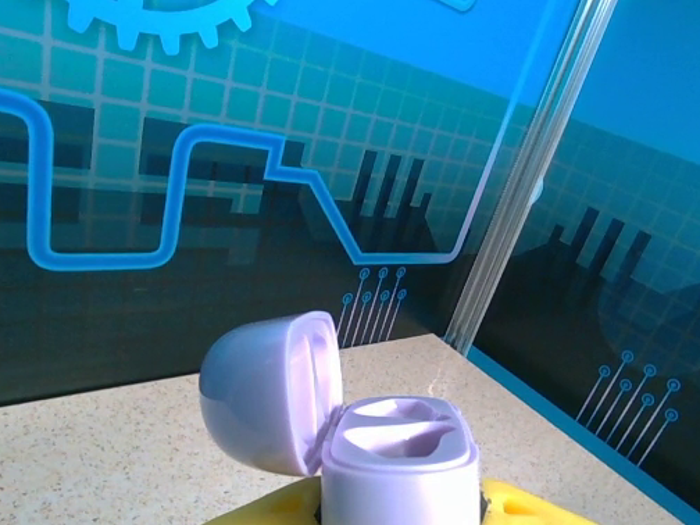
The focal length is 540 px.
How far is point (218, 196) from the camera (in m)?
0.566
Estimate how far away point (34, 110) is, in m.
0.424
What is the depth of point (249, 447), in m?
0.078
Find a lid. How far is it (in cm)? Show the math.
Location: (271, 385)
Endpoints: (264, 322), (280, 473)
Size in the image = √((280 − 264)² + (473 − 322)²) = 152 px
Physical size ≈ 2.2 cm
Depth = focal length × physical size ÷ size in the image = 540 × 2.2 ÷ 152 = 7.8 cm
